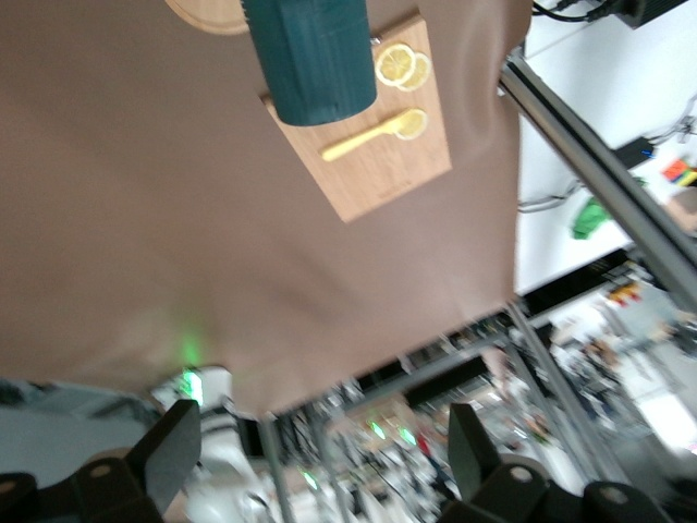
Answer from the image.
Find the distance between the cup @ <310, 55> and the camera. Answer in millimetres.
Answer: 243 millimetres
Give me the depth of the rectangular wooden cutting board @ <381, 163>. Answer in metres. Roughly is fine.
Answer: 0.74 metres
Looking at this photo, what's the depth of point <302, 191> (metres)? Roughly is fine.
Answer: 0.75 metres
